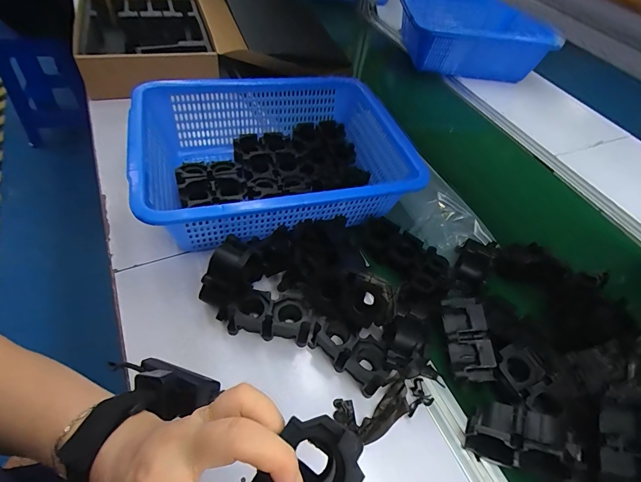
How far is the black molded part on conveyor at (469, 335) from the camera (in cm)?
43.6
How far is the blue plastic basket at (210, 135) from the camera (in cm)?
56.4
